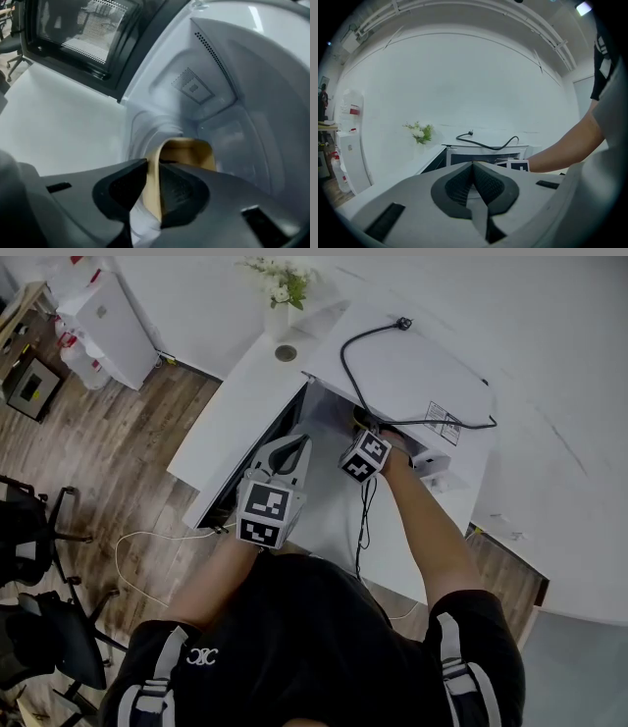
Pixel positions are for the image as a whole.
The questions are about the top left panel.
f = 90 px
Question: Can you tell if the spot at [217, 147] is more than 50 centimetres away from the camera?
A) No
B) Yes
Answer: A

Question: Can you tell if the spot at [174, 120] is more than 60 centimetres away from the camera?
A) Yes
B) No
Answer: B

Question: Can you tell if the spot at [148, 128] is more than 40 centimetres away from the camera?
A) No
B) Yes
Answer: A

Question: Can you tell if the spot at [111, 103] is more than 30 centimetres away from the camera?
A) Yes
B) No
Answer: B

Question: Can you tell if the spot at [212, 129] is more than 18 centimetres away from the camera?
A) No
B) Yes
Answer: B

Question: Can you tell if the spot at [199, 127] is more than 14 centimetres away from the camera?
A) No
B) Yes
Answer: B

